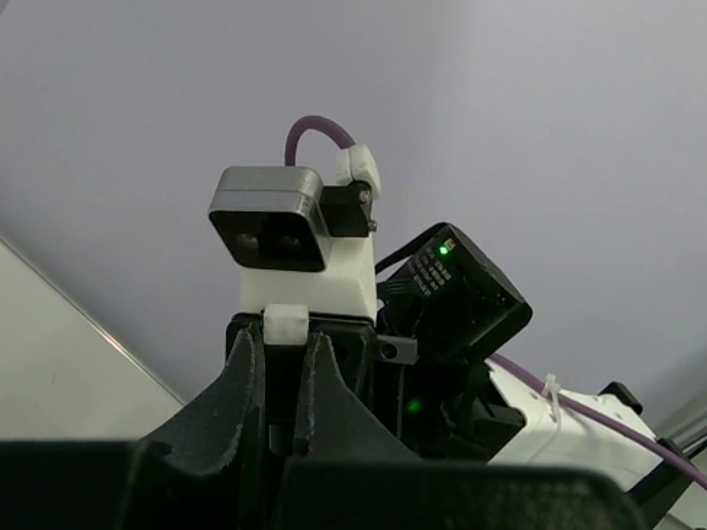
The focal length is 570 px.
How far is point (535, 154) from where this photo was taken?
715 millimetres

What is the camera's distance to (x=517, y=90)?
69.5 cm

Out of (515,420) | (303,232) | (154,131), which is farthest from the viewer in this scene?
(154,131)

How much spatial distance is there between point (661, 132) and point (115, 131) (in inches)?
26.86

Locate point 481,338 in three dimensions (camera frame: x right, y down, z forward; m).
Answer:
(0.067, 0.039, 0.303)

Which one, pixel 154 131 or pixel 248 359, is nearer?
pixel 248 359

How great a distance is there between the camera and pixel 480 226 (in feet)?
2.433

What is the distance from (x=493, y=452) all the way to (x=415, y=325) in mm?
114

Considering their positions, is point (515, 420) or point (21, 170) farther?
point (21, 170)

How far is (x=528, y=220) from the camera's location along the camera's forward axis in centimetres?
73.7

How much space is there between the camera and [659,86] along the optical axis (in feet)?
2.252

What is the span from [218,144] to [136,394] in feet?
1.119

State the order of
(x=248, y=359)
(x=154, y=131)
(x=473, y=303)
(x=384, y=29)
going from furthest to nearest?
(x=154, y=131), (x=384, y=29), (x=473, y=303), (x=248, y=359)

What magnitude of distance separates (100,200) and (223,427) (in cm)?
75.7

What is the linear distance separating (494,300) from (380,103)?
1.552 feet

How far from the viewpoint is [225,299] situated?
786 mm

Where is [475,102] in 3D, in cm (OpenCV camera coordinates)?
(14.8, -19.7, 70.1)

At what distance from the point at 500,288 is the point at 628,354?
0.585 metres

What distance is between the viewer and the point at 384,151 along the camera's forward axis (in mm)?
722

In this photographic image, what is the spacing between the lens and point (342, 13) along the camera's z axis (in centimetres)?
68.1

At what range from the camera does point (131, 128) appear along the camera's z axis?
728mm

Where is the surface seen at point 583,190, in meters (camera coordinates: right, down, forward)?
(0.284, -0.092, 0.724)

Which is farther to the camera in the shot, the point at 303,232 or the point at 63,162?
the point at 63,162
